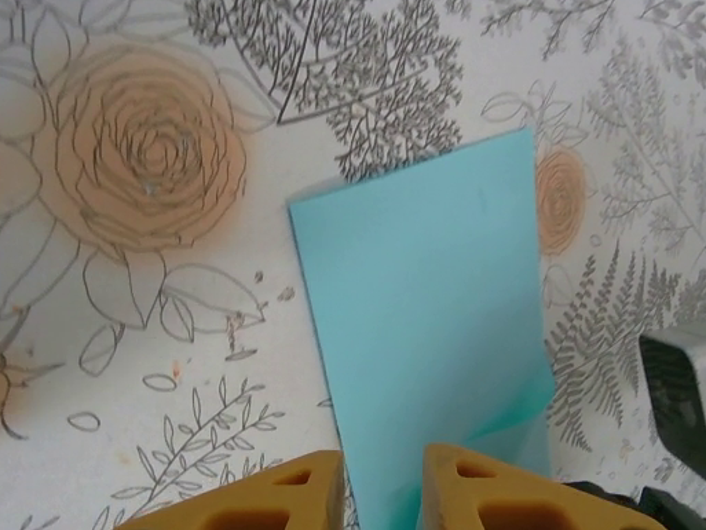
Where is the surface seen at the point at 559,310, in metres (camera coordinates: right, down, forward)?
(0.083, 0.018, 0.214)

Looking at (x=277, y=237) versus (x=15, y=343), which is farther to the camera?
(x=277, y=237)

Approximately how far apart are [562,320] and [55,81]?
189mm

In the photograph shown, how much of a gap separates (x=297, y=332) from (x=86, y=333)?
0.160ft

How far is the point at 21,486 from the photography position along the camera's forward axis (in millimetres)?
103

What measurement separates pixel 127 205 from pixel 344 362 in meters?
0.070

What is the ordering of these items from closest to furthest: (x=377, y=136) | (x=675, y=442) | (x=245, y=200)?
1. (x=245, y=200)
2. (x=377, y=136)
3. (x=675, y=442)

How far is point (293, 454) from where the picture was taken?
0.142 metres

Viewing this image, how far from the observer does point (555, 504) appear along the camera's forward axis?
0.068 meters

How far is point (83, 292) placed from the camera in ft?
0.341

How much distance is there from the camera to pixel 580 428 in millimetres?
243

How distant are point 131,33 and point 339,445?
112 millimetres

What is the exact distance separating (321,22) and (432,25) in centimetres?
3.7

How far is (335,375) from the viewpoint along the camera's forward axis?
14.6 cm

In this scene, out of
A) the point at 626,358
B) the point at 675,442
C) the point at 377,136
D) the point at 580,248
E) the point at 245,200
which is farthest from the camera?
the point at 626,358

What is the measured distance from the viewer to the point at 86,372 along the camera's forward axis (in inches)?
4.19

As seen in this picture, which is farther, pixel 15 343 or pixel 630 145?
pixel 630 145

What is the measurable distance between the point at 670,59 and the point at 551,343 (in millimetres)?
142

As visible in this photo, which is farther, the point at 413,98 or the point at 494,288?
the point at 494,288

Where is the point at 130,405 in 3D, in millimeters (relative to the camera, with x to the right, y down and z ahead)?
(-46, 29, 113)

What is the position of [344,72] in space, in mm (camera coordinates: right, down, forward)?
(-2, -47, 132)

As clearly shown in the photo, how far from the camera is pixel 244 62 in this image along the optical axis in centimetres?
11.6

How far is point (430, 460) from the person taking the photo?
83 millimetres
